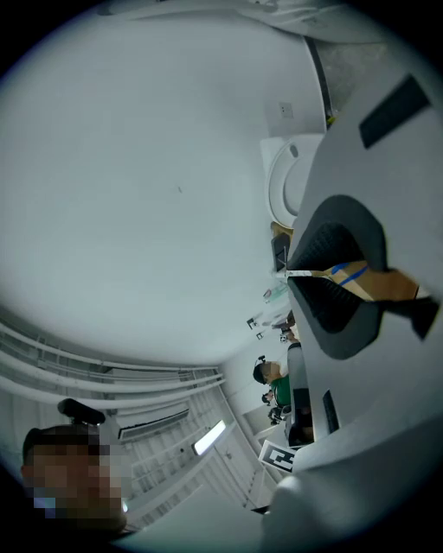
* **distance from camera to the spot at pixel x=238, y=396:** 291.6cm
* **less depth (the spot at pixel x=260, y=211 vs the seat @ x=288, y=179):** The seat @ x=288, y=179
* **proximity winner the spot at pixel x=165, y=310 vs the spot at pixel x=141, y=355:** The spot at pixel x=165, y=310
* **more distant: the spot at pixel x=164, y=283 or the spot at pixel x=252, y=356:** The spot at pixel x=252, y=356
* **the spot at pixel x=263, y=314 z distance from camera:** 188.0cm
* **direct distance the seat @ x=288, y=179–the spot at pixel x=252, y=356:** 400.9cm
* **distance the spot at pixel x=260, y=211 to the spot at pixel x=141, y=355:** 188.6cm
